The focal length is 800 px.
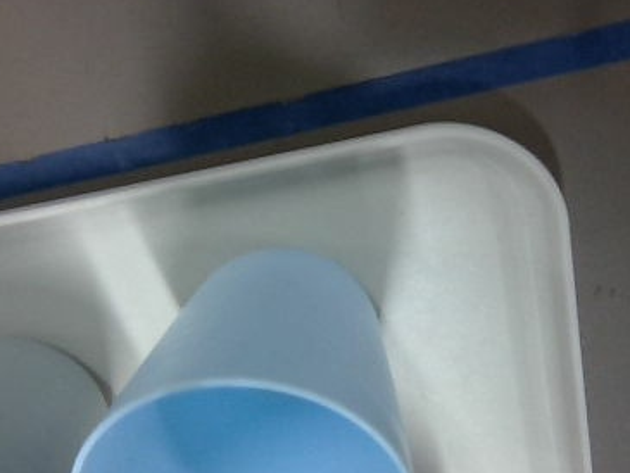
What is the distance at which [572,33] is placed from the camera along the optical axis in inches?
8.16

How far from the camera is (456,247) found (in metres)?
0.233

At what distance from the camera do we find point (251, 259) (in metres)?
0.232

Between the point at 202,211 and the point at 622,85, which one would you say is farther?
the point at 202,211

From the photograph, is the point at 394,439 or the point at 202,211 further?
the point at 202,211

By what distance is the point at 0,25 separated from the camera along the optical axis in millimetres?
218

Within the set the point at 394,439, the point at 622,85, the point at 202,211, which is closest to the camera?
the point at 394,439

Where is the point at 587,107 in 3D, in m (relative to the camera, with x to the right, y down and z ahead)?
(0.074, -0.035, 0.215)

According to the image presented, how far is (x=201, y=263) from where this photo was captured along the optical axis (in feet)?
0.791

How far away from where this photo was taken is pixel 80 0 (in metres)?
0.214

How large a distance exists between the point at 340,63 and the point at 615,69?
0.238 feet

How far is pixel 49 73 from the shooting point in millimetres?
222

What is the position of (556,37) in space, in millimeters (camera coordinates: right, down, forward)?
(63, -52, 208)

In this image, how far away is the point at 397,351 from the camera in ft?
0.821

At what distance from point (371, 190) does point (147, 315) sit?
0.265ft

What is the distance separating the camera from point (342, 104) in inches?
8.66

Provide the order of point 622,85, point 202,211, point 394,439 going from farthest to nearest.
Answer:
point 202,211
point 622,85
point 394,439

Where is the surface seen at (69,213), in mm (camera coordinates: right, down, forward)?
(-71, -7, 237)

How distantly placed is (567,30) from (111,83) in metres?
0.122

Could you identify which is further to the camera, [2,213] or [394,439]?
[2,213]

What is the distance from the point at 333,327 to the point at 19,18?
11.5 centimetres

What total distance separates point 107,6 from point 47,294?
89 mm
